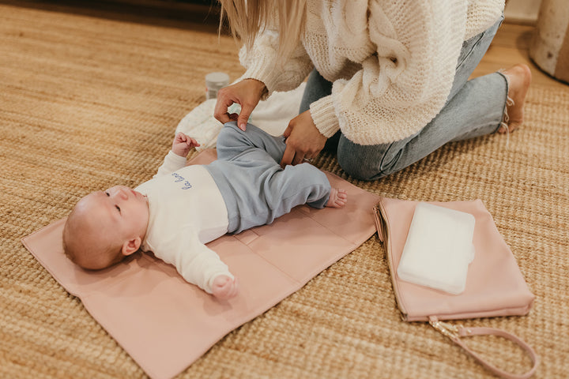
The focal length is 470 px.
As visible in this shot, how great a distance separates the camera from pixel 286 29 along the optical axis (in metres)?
0.90

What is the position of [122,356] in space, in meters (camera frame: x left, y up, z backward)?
(0.27, -0.28, -0.80)

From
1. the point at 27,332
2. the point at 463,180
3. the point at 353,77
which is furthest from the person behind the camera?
the point at 463,180

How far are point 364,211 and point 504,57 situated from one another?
3.86 ft

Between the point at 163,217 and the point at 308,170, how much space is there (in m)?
0.31

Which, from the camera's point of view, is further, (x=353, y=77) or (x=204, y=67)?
(x=204, y=67)

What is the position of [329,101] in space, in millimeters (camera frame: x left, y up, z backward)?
(-98, 189, -1015)

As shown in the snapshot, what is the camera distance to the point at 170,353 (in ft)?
2.57

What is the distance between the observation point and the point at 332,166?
1.26m

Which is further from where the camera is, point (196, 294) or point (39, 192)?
point (39, 192)

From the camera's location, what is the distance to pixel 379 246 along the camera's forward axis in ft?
3.30

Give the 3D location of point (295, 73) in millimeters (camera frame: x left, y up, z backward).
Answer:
(-27, 295, -1194)

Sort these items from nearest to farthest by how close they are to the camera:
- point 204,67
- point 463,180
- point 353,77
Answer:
point 353,77, point 463,180, point 204,67

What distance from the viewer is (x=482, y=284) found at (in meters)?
0.88

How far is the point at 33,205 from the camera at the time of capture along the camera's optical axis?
43.4 inches

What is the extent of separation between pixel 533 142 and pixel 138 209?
1085mm

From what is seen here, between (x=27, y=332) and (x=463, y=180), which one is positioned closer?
(x=27, y=332)

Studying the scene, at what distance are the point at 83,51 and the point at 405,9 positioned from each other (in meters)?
1.44

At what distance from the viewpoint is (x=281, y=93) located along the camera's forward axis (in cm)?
147

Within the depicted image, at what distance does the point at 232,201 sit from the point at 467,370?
53 centimetres

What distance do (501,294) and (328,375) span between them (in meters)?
0.35

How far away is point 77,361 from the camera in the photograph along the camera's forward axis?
79 cm

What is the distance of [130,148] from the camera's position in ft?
4.31
